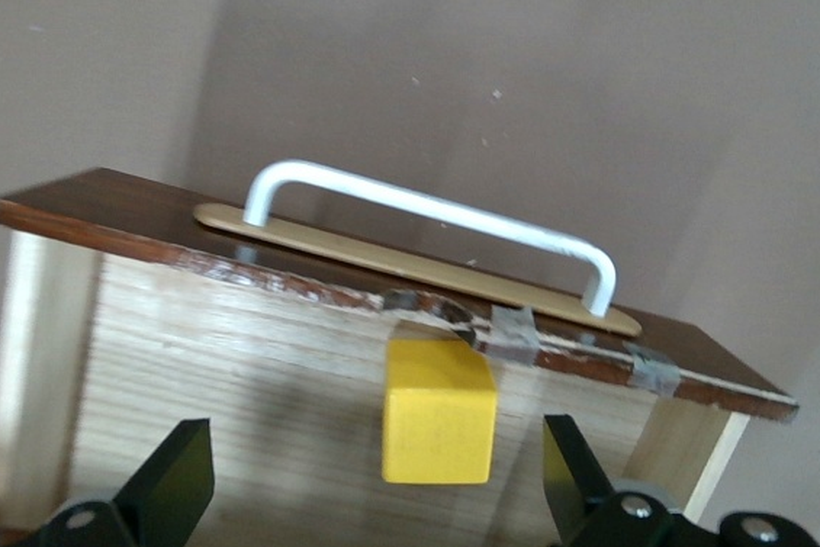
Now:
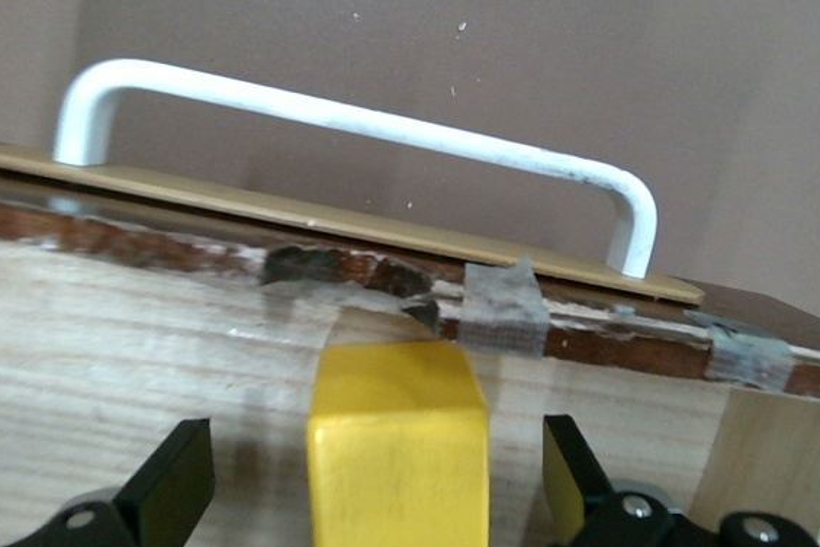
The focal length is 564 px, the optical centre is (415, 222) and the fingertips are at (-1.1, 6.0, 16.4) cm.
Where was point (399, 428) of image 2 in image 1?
[442, 399]
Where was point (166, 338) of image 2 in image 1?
[284, 326]
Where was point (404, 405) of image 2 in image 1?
[445, 385]
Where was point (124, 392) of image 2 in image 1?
[252, 358]
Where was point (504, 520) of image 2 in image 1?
[497, 462]
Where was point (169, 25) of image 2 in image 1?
[272, 80]
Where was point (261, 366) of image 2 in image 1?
[345, 348]
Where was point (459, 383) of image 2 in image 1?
[478, 372]
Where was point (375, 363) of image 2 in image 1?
[424, 354]
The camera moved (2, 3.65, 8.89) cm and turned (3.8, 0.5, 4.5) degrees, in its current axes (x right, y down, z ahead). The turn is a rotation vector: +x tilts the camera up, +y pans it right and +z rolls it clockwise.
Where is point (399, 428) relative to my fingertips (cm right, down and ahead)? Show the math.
In image 1: (442, 399)
Lens distortion: small
Without the rotation = (442, 399) rotated by (-3.8, -0.5, -4.5) degrees = (453, 438)
Shift in x = 453 - 399 = 54 px
Pixels from centre = 453 - 415 = 38 px
Depth = (focal length * move right - pixels from centre * move ahead) / shift = (564 * 2 - 38 * 8.89) / 54 = (1128 - 337.82) / 54 = 790.18 / 54 = 14.6 cm
Right of the camera = (x - centre x) * depth / focal length = (399 - 415) * 14.6 / 564 = -0.4 cm
Down from the camera = (y - centre y) * depth / focal length = (428 - 222) * 14.6 / 564 = 5.3 cm
From the fingertips = (right, down, depth) - fingertips = (-0.4, 5.3, 14.6) - (-1.1, 6.0, 16.4) = (0.7, -0.7, -1.8) cm
Between the fingers? yes
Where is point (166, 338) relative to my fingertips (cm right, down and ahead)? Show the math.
In image 1: (284, 326)
Lens distortion: small
Without the rotation = (284, 326) rotated by (-3.8, -0.5, -4.5) degrees = (287, 376)
Shift in x = 287 - 166 = 121 px
Pixels from centre = 287 - 415 = -128 px
Depth = (focal length * move right - pixels from centre * move ahead) / shift = (564 * 2 - (-128) * 8.89) / 121 = (1128 - (-1137.92)) / 121 = 2265.92 / 121 = 18.7 cm
Right of the camera = (x - centre x) * depth / focal length = (166 - 415) * 18.7 / 564 = -8.3 cm
Down from the camera = (y - centre y) * depth / focal length = (338 - 222) * 18.7 / 564 = 3.8 cm
From the fingertips = (right, down, depth) - fingertips = (-8.3, 3.8, 18.7) - (-1.1, 6.0, 16.4) = (-7.2, -2.2, 2.3) cm
Between the fingers? no
